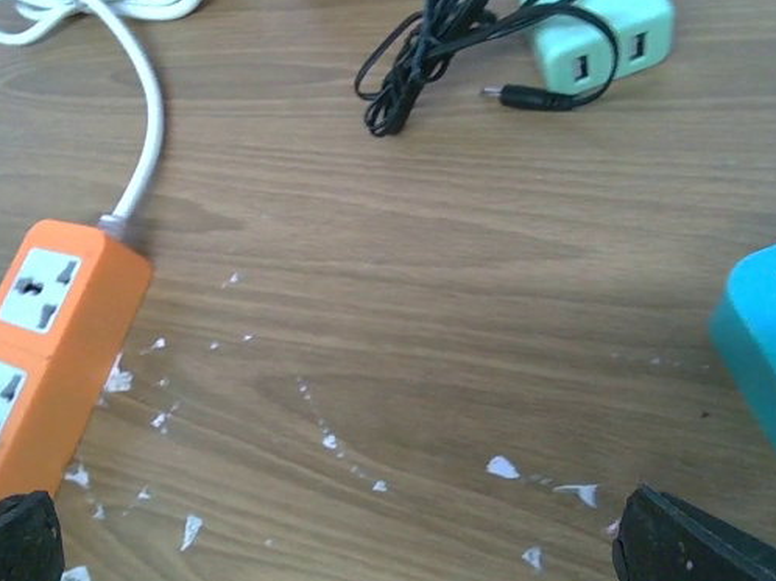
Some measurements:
How far forward, along the gripper's axis, is the orange power strip seen at column 0, row 438 from the tips of the jaws (centimeters)? Digits only. 11.2
How far forward, along the gripper's axis, is the plug seen at column 773, row 318 from the tips of the jaws (centimeters)? Digits only. 5.4
Before grasping the orange power strip seen at column 0, row 438, should you move the gripper right? No
In the gripper's frame of reference, is the plug seen at column 773, row 318 up or down from the jaws' axis, and how much (centimeters)? up by 1.1
Is the plug seen at column 773, row 318 on the left or right of the gripper as seen in the photo? right
